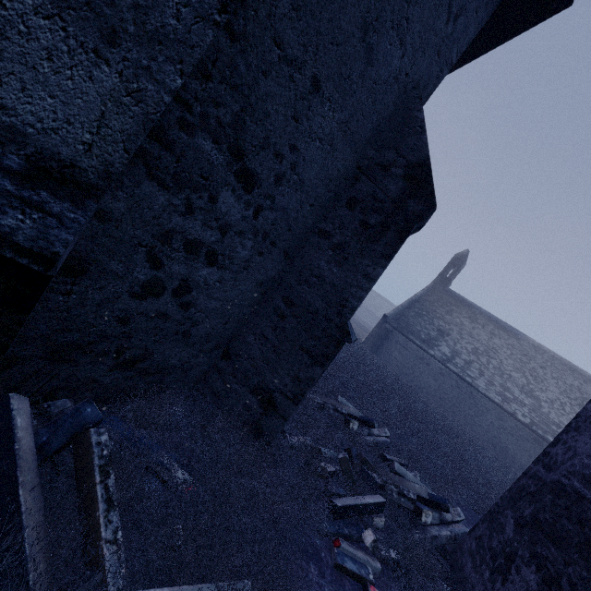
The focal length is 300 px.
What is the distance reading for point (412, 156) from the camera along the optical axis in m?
3.55

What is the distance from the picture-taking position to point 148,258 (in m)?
2.42

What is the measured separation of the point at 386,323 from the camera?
24516 mm

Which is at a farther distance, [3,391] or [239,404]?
[239,404]

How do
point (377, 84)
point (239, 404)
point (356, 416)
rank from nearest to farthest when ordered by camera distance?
point (377, 84)
point (239, 404)
point (356, 416)

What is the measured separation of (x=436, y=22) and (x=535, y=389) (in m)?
26.3

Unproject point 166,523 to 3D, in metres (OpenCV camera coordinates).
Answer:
(-1.08, 1.91, 2.48)

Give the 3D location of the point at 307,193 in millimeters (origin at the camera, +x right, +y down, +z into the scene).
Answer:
(130, -1152, 3336)

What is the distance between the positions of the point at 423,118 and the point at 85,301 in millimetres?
4011

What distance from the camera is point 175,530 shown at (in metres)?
2.32

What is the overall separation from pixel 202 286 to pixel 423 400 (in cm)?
1739

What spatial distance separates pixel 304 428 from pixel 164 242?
13.7ft

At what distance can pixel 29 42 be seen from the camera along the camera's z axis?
0.83 m

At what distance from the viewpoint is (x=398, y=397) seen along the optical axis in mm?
12805

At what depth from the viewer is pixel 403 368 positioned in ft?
77.0

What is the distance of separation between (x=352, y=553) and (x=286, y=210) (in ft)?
13.9

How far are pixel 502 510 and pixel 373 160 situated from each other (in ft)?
18.1

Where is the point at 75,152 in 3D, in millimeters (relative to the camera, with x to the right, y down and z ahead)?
(-714, -463, 958)

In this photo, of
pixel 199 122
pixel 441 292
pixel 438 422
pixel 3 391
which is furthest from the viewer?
pixel 441 292

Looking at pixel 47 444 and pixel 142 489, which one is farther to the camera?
pixel 142 489

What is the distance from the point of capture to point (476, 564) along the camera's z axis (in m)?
4.15

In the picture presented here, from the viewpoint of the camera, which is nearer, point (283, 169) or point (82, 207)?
point (82, 207)

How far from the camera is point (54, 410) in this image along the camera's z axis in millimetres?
2561
